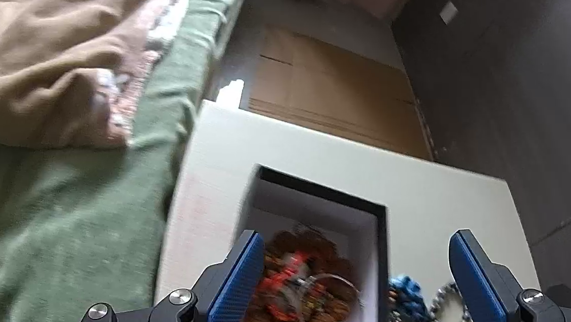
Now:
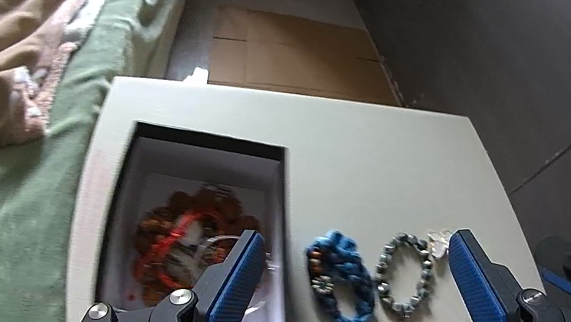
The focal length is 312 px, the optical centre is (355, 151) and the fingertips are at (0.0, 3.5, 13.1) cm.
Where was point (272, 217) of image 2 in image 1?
[366, 261]
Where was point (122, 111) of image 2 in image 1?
[212, 137]
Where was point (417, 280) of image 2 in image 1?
[459, 320]
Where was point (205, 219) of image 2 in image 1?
[311, 260]
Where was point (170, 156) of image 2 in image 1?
[277, 197]
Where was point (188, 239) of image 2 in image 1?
[297, 276]
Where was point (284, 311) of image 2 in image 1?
out of view
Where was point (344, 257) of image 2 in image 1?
[412, 297]
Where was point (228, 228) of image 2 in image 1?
[327, 267]
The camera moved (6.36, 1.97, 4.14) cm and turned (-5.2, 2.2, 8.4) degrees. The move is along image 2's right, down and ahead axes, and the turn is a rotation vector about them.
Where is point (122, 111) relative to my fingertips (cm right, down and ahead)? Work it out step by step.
Match in image 1: (212, 137)
Lens distortion: too large to triangulate
Estimated depth ≈ 21.4 cm
Right of the camera ≈ -20.3 cm
Down from the camera ≈ -3.5 cm
Offset = (right, down, depth) − fingertips = (-20.3, -3.5, 21.4) − (0.0, 3.5, 13.1) = (-20.3, -7.0, 8.3) cm
Would the fingertips close on that exact spot? no
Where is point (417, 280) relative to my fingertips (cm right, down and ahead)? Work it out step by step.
Match in image 1: (459, 320)
Lens distortion: too large to triangulate
Estimated depth ≈ 24.4 cm
Right of the camera ≈ 5.3 cm
Down from the camera ≈ 10.9 cm
Offset = (right, down, depth) − fingertips = (5.3, 10.9, 24.4) − (0.0, 3.5, 13.1) = (5.3, 7.4, 11.3) cm
Would the fingertips close on that exact spot? no
